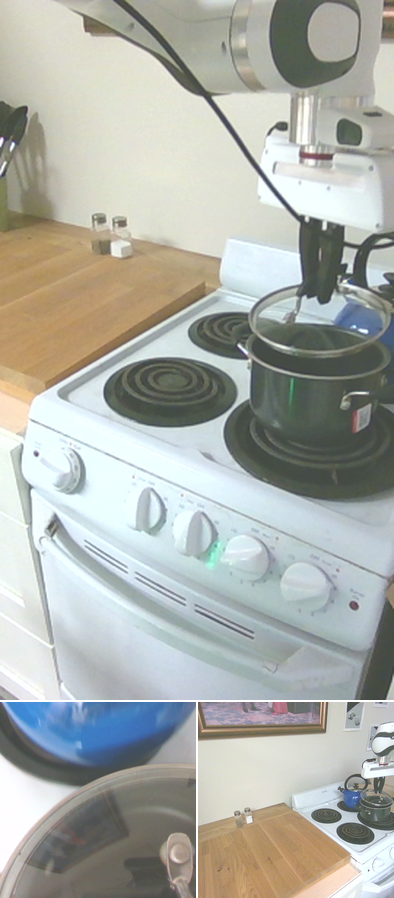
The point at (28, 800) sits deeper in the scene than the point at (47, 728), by 7.9 centimeters.
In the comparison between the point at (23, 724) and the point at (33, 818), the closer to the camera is the point at (23, 724).
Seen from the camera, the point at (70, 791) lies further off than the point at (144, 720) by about 8.9 centimeters.
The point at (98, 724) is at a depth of 22.4 centimeters.
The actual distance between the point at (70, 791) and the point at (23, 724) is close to 9.0 centimeters.
